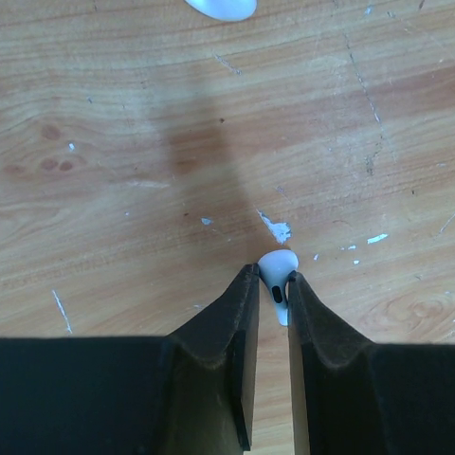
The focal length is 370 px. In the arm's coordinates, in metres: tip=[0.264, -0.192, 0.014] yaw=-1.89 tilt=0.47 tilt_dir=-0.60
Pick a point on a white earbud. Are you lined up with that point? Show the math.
White earbud: pixel (280, 263)
Spot straight below the gripper: (271, 275)
Gap right in the image ≈ 0.003 m
Gap up in the image ≈ 0.005 m
Image right, in the arm's axes = (cos(yaw), sin(yaw)) = (cos(-1.89), sin(-1.89)) = (-0.314, -0.949)
Image up, in the arm's axes = (-sin(yaw), cos(yaw)) = (0.949, -0.314)
Move = gap right × image right + gap up × image up = 0.003 × (-0.314, -0.949) + 0.005 × (0.949, -0.314) = (0.004, -0.004) m
Goal = tip + move = (0.264, -0.192) + (0.004, -0.004) = (0.268, -0.196) m
Length of the move = √(0.004² + (-0.004)²) = 0.006 m
Lined up (within 0.02 m)? 0.006 < 0.02, so yes
